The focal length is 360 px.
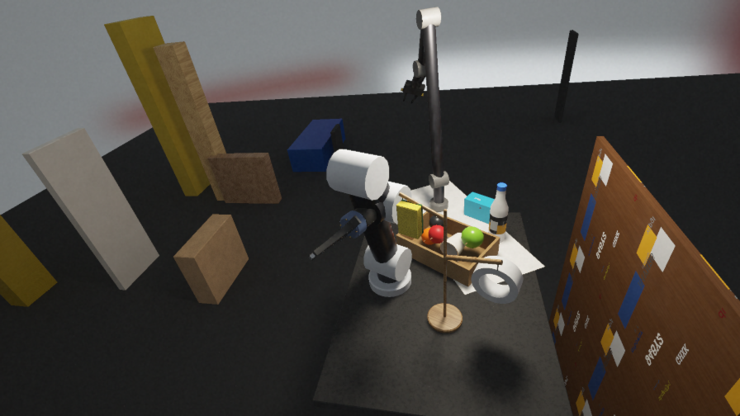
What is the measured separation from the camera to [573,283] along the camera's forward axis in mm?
1448

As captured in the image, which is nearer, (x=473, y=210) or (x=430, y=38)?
(x=430, y=38)

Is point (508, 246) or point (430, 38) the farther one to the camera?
point (508, 246)

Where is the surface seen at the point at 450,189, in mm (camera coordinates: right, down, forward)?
(373, -86, 1656)

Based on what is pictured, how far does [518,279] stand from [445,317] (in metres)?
0.28

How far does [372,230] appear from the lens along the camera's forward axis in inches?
39.33

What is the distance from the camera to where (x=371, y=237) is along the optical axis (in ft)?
3.35

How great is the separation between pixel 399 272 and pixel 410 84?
2.603 feet

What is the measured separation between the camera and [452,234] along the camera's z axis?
1.38m

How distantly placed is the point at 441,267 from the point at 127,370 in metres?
1.89

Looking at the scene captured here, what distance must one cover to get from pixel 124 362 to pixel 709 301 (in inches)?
99.61

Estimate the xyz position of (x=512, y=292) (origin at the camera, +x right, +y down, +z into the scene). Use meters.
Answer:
(0.346, 0.206, 0.869)

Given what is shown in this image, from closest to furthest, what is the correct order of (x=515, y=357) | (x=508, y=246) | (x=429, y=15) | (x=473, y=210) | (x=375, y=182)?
(x=375, y=182)
(x=515, y=357)
(x=429, y=15)
(x=508, y=246)
(x=473, y=210)

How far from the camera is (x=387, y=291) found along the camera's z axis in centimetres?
114.7

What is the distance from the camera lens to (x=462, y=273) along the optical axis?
3.766 ft

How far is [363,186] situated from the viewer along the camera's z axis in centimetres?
83.9

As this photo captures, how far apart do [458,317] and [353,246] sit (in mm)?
1626

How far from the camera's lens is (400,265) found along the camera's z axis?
111.5 centimetres

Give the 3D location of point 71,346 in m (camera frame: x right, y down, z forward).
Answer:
(-1.800, 0.834, 2.158)

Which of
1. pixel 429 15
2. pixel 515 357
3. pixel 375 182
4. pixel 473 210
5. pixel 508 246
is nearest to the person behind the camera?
pixel 375 182

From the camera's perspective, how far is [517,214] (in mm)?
1448

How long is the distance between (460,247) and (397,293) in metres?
0.28
